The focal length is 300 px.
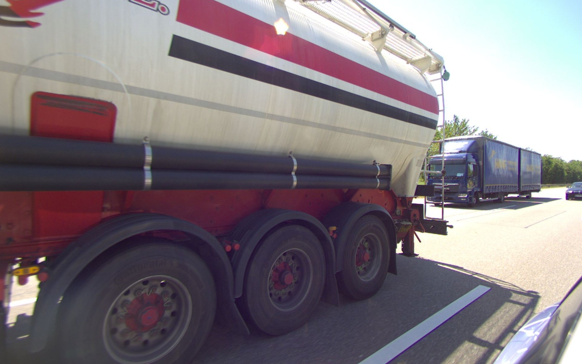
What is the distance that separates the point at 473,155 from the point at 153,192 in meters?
18.5

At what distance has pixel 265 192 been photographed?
3.39 meters

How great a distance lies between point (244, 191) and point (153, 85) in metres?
1.43

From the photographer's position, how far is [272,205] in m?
3.45

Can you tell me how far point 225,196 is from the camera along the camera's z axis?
3.06m

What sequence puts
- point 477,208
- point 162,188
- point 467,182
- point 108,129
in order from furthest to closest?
1. point 467,182
2. point 477,208
3. point 162,188
4. point 108,129

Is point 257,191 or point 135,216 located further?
point 257,191

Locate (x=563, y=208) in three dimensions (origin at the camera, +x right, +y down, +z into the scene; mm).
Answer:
(13629, 1272, 15371)

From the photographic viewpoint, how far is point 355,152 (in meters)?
3.98

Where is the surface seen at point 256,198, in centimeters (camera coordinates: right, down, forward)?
(-38, 17, 332)

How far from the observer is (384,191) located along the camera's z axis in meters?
4.98

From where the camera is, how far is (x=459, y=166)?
62.1 ft

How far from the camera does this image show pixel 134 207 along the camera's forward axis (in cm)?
251

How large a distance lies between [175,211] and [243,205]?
0.77m

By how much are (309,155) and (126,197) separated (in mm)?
1912

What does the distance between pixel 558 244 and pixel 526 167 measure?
21.5 meters

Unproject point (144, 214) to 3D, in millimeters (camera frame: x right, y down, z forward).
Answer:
(-1242, 263, 2548)

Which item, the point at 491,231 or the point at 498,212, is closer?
the point at 491,231

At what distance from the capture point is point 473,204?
17.4m

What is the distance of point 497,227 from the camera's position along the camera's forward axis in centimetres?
925

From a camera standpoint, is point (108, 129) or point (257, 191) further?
point (257, 191)

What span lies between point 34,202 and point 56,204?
0.42 ft

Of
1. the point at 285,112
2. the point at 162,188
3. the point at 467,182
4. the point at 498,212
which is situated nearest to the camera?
the point at 162,188
